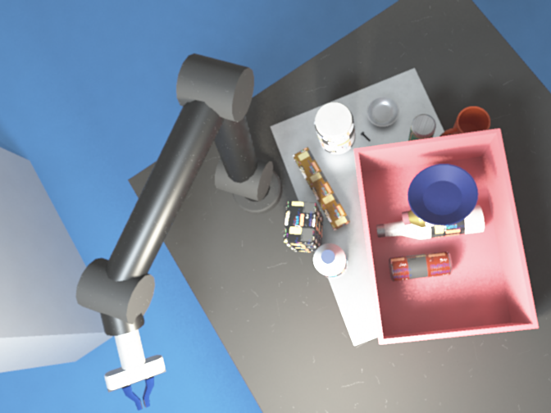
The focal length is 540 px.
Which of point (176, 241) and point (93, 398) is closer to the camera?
point (176, 241)

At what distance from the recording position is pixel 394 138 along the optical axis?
1299mm

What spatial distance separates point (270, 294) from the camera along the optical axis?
50.32 inches

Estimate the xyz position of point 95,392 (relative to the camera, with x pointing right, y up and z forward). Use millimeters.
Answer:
(-729, -757, 2252)

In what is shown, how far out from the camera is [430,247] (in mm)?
1230

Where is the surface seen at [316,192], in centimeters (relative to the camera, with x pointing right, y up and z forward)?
(9.5, 3.2, 126.7)

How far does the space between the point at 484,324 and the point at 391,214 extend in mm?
318

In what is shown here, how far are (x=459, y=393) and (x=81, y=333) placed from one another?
136.9 cm

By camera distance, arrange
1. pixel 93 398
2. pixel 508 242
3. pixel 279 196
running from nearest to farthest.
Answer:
1. pixel 508 242
2. pixel 279 196
3. pixel 93 398

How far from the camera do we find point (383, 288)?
1.231 meters

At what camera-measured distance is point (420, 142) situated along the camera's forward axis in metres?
1.114

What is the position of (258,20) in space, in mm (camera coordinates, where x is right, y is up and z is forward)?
(-75, 835, 2458)

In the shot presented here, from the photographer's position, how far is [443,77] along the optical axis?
4.290ft

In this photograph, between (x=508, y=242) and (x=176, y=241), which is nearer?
(x=508, y=242)

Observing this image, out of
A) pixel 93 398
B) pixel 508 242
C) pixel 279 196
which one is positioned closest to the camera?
pixel 508 242

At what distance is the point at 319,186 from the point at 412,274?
292mm

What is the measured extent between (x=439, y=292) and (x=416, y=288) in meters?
0.051

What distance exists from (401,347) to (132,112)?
1735 millimetres

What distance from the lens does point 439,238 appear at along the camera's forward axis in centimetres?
123.1

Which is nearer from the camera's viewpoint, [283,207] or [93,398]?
[283,207]

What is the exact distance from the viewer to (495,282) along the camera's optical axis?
1.190 m

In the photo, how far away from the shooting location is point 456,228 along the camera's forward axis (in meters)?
1.176

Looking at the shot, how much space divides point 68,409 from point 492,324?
1.795m
